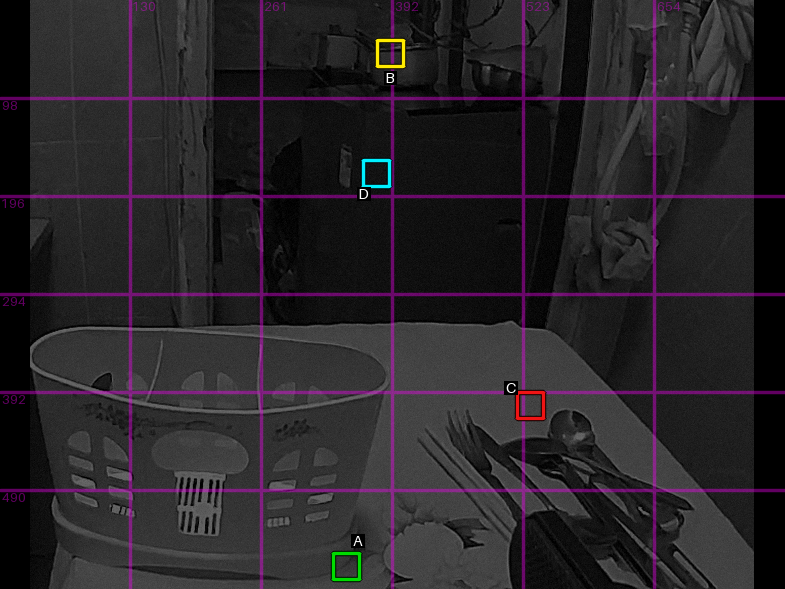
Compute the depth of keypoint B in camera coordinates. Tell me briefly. Depth: 62.9 inches.
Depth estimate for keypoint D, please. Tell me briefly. Depth: 53.8 inches.
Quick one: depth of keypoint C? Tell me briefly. I'd estimate 22.2 inches.
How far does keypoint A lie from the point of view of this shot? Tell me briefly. I'd say 14.1 inches.
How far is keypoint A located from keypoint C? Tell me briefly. I get 10.4 inches.
